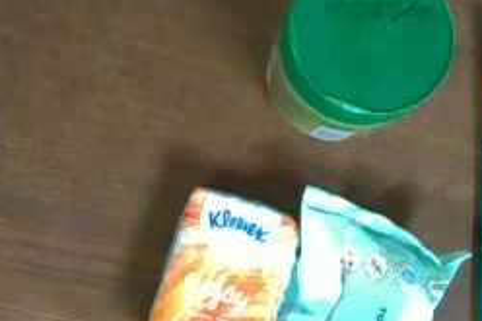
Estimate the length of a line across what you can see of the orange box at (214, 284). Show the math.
True size ≈ 5.1 cm
Edge pixels: (166, 269), (278, 304)
Apparent size = √((278 - 166)² + (304 - 269)²) = 117 px
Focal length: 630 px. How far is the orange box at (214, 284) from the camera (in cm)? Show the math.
Distance from the camera = focal length · true size / apparent size = 630 · 5.1 / 117 = 27.5 cm
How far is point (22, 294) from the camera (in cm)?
28.6
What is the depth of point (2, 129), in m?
0.30
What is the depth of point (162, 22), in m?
0.32
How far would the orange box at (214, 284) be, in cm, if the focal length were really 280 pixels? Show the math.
Distance from the camera = focal length · true size / apparent size = 280 · 5.1 / 117 = 12.2 cm
